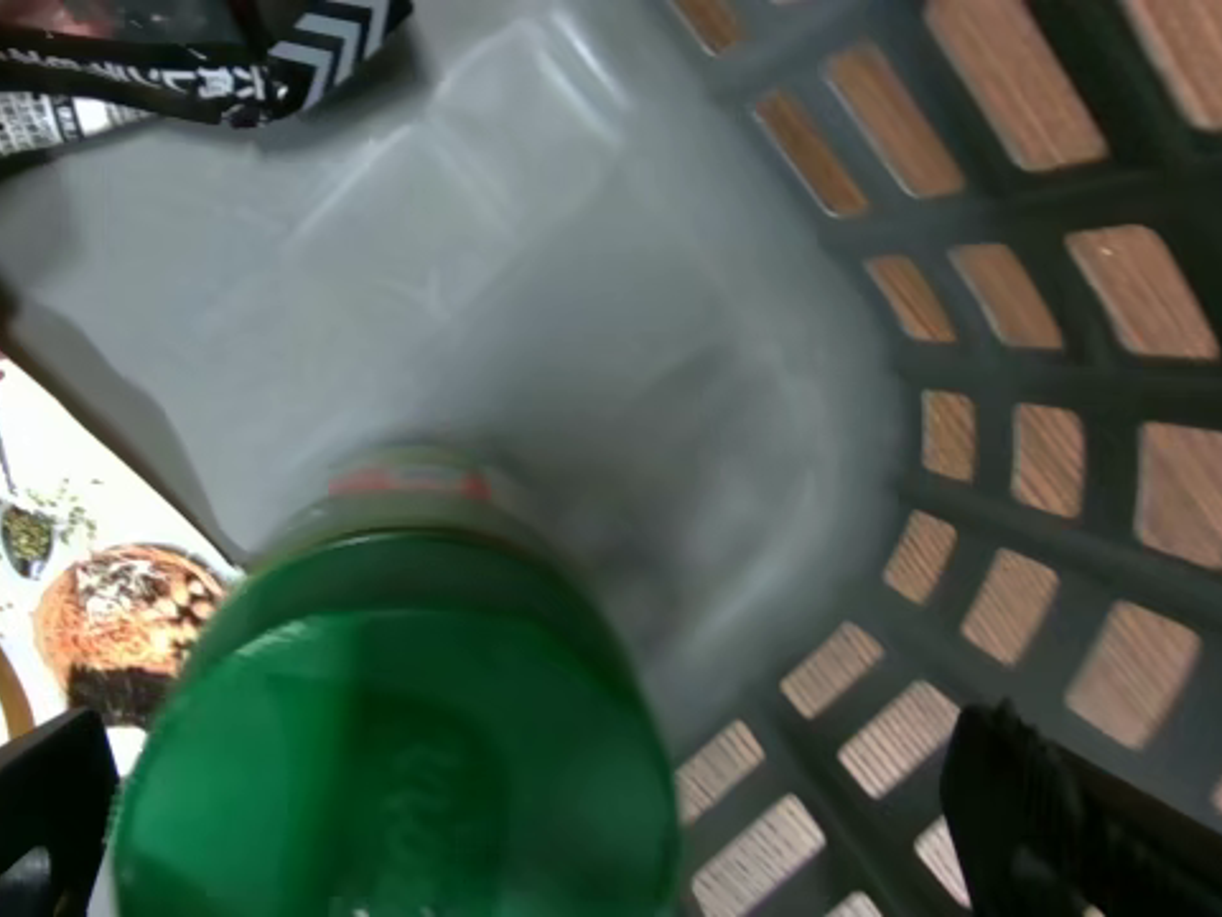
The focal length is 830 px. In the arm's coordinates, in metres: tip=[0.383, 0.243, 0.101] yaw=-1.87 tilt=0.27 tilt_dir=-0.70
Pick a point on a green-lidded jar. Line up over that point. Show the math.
Green-lidded jar: pixel (406, 762)
Going straight down, the gripper lands at: (524, 753)
Error right in the image ≈ -0.013 m
Error up in the image ≈ 0.011 m
Image right, in the arm's axes = (cos(yaw), sin(yaw)) = (cos(-1.87), sin(-1.87)) = (-0.295, -0.956)
Image up, in the arm's axes = (-sin(yaw), cos(yaw)) = (0.956, -0.295)
Move = error right × image right + error up × image up = -0.013 × (-0.295, -0.956) + 0.011 × (0.956, -0.295) = (0.014, 0.009) m
New position = tip + move = (0.383, 0.243) + (0.014, 0.009) = (0.397, 0.252) m
Length of the move = √(0.014² + 0.009²) = 0.017 m
Lined up already (within 0.02 m)? 0.017 < 0.02, so yes
